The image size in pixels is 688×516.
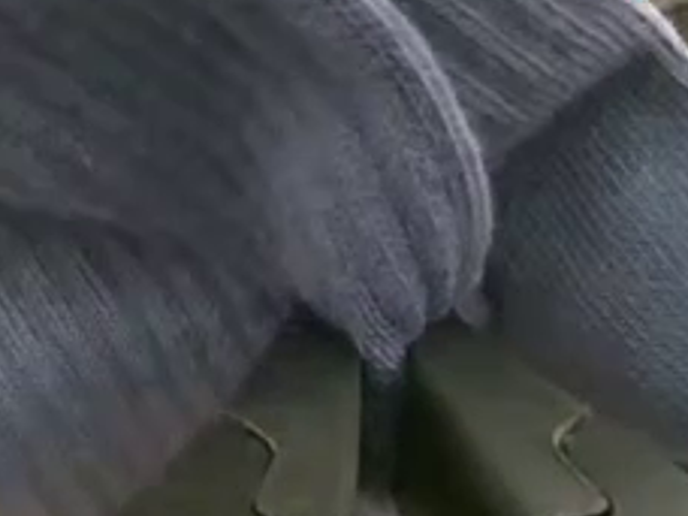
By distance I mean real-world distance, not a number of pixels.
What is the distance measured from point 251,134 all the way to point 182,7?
0.045ft

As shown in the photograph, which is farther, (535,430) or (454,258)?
(454,258)

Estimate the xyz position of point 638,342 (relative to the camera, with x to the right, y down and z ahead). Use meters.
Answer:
(0.030, 0.008, 0.105)

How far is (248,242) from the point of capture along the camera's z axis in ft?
0.32

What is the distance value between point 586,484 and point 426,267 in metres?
0.03

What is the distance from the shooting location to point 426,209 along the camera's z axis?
0.09 m

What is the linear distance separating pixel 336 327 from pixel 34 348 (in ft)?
0.11

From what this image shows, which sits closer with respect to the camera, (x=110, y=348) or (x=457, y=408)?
(x=457, y=408)

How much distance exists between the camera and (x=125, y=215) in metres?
0.10

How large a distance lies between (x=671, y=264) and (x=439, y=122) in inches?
1.22

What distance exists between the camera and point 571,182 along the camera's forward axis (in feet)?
0.34

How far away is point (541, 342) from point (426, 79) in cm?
3.4

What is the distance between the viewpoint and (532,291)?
0.11m

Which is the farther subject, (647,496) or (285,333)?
(285,333)

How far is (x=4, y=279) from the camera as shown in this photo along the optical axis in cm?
10.4

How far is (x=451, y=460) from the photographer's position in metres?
0.07

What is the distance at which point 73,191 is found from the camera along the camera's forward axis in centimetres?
9.9

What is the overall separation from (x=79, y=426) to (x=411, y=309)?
3.9 cm

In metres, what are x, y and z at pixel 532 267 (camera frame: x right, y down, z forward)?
(0.020, 0.001, 0.106)

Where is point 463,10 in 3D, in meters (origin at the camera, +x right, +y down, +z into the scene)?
(0.011, -0.023, 0.091)

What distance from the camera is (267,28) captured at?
0.09m
